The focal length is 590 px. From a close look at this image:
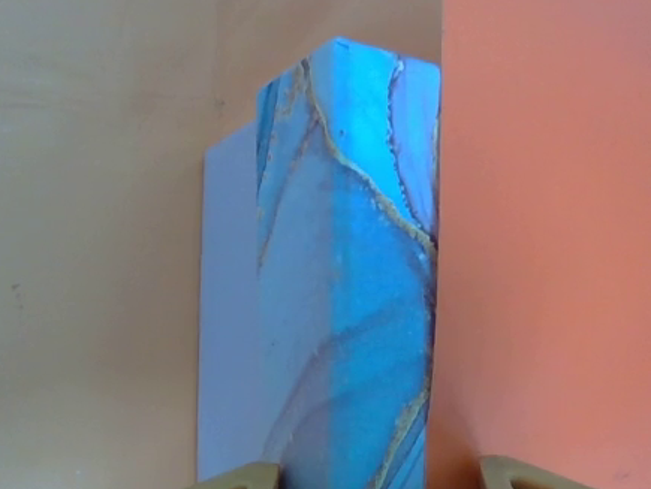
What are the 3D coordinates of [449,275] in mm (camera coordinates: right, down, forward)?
(19, 5, 86)

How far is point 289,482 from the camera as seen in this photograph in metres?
0.083

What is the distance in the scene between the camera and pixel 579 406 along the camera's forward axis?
0.324 ft

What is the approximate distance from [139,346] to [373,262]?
7.4 centimetres

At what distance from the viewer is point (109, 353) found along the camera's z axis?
129 millimetres

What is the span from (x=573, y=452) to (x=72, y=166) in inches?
4.50

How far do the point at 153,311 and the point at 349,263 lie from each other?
0.071 m

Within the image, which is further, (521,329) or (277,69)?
(277,69)

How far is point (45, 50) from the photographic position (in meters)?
0.127

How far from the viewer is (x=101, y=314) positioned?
12.9cm

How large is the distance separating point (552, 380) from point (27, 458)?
0.342ft

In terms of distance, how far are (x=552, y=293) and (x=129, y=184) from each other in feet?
0.303

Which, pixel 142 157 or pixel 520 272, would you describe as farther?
pixel 142 157

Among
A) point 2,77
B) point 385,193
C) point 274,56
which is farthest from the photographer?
point 274,56

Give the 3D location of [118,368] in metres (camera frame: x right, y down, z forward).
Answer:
(-0.045, 0.027, 0.130)

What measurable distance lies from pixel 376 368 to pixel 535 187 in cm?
4.2

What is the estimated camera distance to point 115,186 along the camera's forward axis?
0.132 meters

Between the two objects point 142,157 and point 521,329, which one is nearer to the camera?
point 521,329

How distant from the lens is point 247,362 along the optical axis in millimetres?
107

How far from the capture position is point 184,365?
137 mm

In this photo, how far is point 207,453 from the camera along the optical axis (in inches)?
4.96

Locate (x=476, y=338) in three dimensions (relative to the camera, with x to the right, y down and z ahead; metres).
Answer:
(0.023, 0.015, 0.088)

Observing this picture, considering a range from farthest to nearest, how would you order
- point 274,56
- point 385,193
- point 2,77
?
1. point 274,56
2. point 2,77
3. point 385,193
